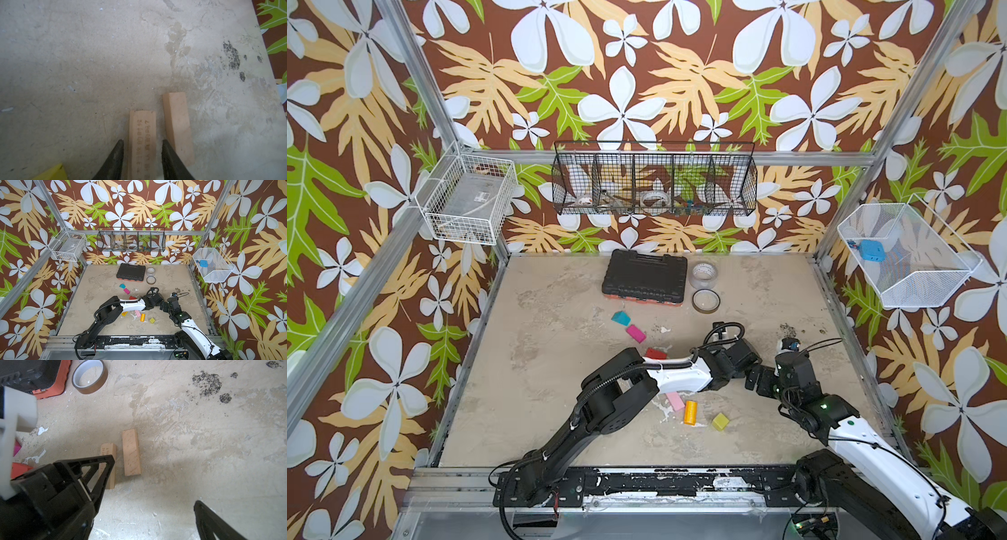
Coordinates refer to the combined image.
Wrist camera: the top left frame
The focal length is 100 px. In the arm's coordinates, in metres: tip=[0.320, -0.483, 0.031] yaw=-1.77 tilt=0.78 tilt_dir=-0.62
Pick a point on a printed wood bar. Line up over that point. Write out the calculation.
Printed wood bar: at (143, 124)
Spot straight below the gripper: (141, 147)
Gap right in the image ≈ 0.000 m
Gap up in the image ≈ 0.018 m
Image right, in the arm's axes = (cos(yaw), sin(yaw)) = (cos(-1.77), sin(-1.77)) = (-0.198, -0.980)
Image up, in the arm's axes = (-sin(yaw), cos(yaw)) = (0.980, -0.198)
Move = gap right · image right + gap up · image up = 0.000 · (-0.198, -0.980) + 0.018 · (0.980, -0.198) = (0.018, -0.004) m
Goal = tip + move = (0.320, -0.483) + (0.018, -0.004) = (0.338, -0.487) m
Distance to move = √(0.018² + (-0.004)²) = 0.018 m
Already lined up (within 0.02 m)? 0.018 < 0.02, so yes
